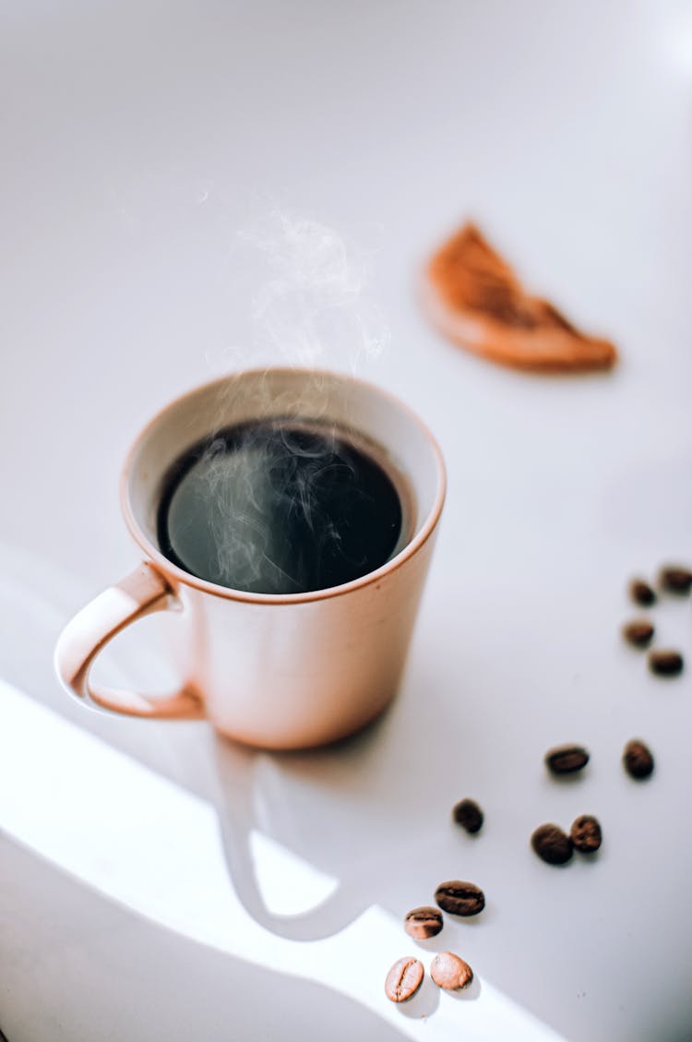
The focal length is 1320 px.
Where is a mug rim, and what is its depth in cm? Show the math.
Location: (282, 597)
Edge pixels: (123, 513), (445, 485)
Apparent size = √((445 - 123)² + (513 - 485)²) = 323 px
Real size ≈ 7.9 cm
Depth = focal length × real size / apparent size = 1320 × 7.9 / 323 = 32.3 cm
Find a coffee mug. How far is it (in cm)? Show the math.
Location: (258, 630)
Edge pixels: (196, 718), (368, 384)
Apparent size = √((368 - 196)² + (718 - 384)²) = 376 px
Real size ≈ 9.9 cm
Depth = focal length × real size / apparent size = 1320 × 9.9 / 376 = 34.8 cm
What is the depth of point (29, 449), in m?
0.454
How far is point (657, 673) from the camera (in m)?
0.399
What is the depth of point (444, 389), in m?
0.479
